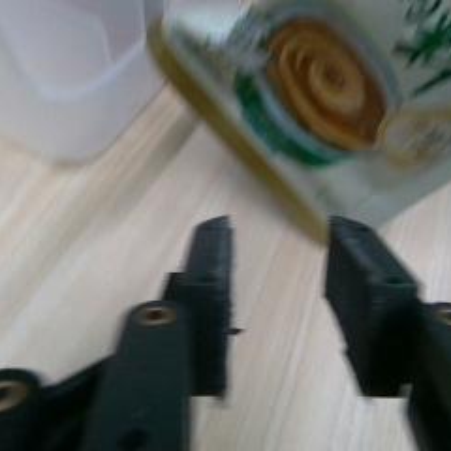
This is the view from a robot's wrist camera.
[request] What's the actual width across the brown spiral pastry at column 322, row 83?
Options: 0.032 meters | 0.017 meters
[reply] 0.032 meters
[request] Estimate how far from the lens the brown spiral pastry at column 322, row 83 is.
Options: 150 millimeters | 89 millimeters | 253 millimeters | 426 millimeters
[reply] 150 millimeters
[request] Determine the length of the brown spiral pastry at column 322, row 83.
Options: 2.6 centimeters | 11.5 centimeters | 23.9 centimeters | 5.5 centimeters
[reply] 5.5 centimeters
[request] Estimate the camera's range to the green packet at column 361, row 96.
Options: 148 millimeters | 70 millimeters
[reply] 148 millimeters
